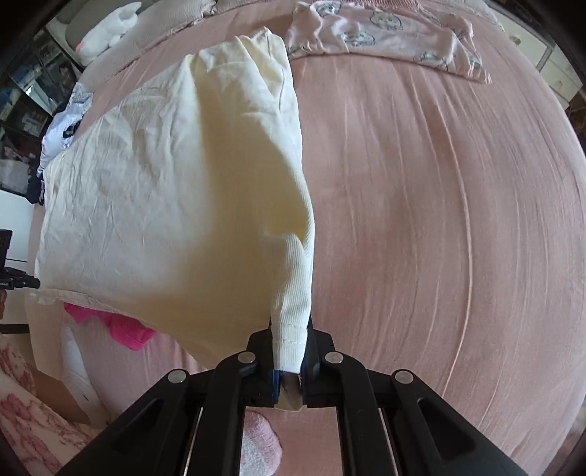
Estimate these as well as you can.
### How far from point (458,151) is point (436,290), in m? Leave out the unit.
0.119

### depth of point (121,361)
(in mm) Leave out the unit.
207

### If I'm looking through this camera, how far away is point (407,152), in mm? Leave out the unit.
152

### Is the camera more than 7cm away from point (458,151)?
Yes

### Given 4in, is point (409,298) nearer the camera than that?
No

